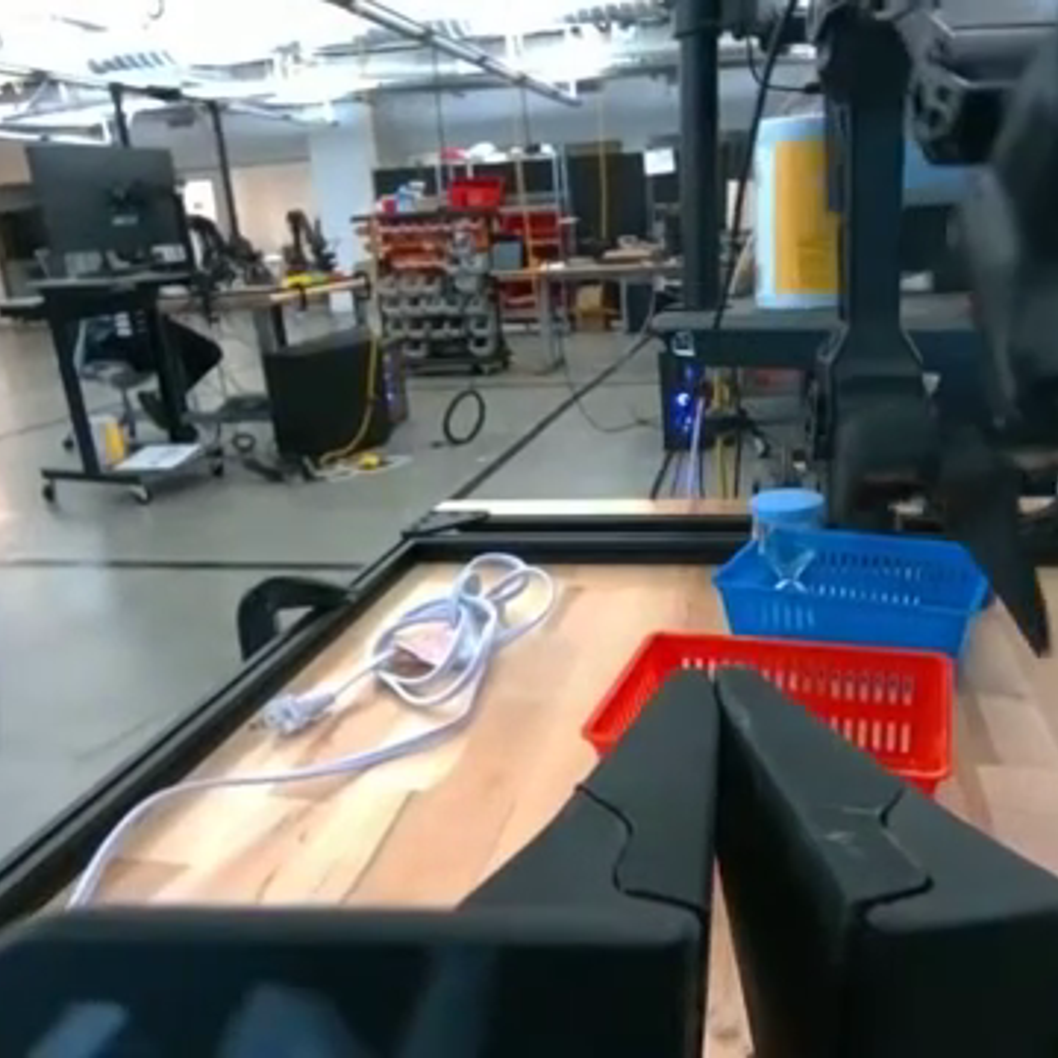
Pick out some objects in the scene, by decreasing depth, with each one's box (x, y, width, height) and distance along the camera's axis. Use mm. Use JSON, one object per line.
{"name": "black box", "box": [262, 326, 147, 132], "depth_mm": 4374}
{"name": "yellow container", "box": [91, 414, 38, 53], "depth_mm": 4153}
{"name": "computer monitor", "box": [26, 144, 168, 129], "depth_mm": 3497}
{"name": "standing desk", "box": [35, 270, 188, 233], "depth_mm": 3459}
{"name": "white power strip cable", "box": [68, 553, 487, 355], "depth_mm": 593}
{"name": "red plastic basket", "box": [582, 632, 373, 164], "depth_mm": 468}

